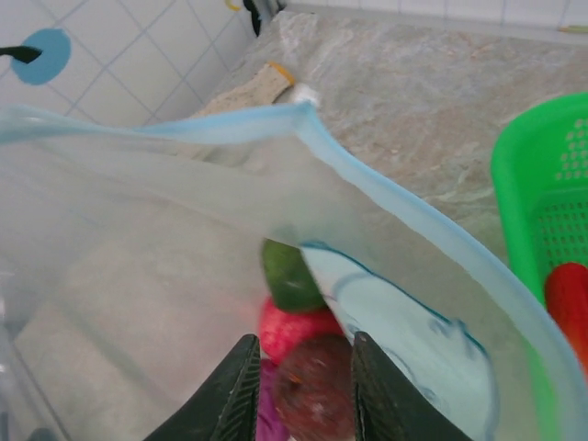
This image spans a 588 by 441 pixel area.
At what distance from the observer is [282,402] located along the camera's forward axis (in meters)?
0.275

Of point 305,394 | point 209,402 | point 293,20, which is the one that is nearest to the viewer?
point 209,402

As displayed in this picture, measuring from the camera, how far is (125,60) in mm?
547

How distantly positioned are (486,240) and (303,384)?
0.225 metres

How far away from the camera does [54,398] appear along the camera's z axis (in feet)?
1.478

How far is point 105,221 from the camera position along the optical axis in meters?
0.568

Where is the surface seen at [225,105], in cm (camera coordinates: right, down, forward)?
(-11.5, -18.4, 57.2)

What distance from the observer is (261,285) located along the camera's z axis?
42.0cm

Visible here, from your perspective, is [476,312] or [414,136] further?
[414,136]

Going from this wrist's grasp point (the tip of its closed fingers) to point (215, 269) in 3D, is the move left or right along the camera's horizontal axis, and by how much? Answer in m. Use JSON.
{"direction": "left", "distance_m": 0.105}

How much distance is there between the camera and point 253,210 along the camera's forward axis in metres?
0.473

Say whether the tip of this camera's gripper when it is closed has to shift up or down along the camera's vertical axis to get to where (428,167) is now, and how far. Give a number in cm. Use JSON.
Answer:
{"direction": "up", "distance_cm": 9.6}

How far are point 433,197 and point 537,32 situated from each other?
10.77 inches

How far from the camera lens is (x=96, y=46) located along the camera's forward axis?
1.672ft

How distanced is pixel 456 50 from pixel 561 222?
0.893ft

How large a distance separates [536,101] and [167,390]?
1.730 ft

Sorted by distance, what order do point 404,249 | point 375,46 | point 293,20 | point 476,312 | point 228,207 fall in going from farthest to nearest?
point 293,20 → point 375,46 → point 228,207 → point 404,249 → point 476,312

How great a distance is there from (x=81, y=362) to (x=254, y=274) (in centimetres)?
26.0

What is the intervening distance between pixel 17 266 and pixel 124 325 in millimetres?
227

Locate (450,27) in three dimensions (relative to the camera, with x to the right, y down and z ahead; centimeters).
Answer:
(21.7, -27.5, 50.4)

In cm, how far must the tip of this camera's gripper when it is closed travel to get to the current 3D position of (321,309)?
19.9

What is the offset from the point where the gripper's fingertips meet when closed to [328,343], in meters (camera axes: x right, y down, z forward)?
(0.022, 0.061, 0.187)

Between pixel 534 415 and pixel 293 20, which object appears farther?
pixel 293 20

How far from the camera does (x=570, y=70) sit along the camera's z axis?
40.3 cm

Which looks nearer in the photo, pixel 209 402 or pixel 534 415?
pixel 209 402

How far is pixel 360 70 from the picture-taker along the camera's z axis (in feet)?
1.707

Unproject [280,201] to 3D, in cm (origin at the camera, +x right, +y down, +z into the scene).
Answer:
(-2.1, -2.5, 46.1)
